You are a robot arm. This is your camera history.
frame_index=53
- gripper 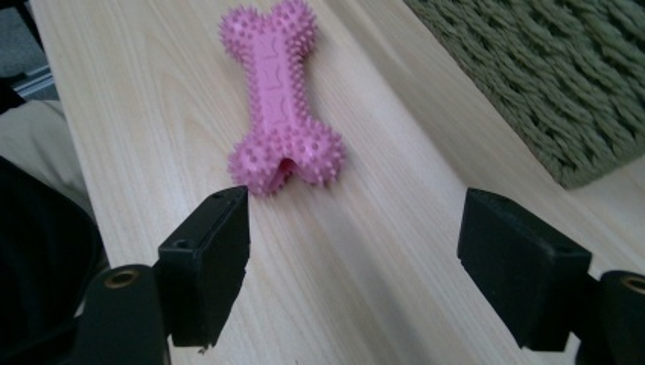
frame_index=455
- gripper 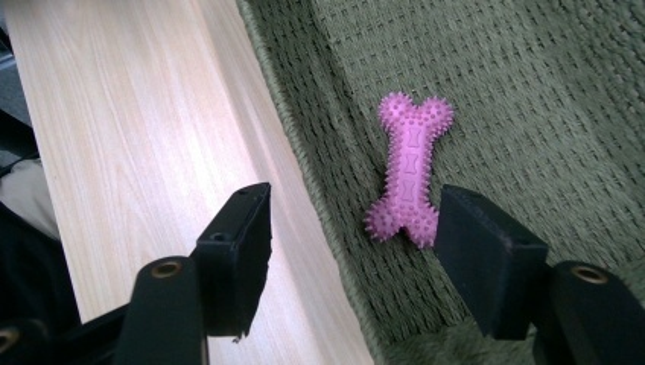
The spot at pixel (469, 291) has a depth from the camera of 8.5 cm.
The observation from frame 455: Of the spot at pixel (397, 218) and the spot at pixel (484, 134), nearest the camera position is the spot at pixel (397, 218).
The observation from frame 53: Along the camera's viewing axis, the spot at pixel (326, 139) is 15.8 cm out.
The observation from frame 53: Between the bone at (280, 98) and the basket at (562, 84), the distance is 12.8 cm.
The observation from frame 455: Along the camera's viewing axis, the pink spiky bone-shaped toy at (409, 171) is 24.5 cm out.
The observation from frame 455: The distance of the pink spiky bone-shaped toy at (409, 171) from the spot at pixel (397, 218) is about 3.6 cm.
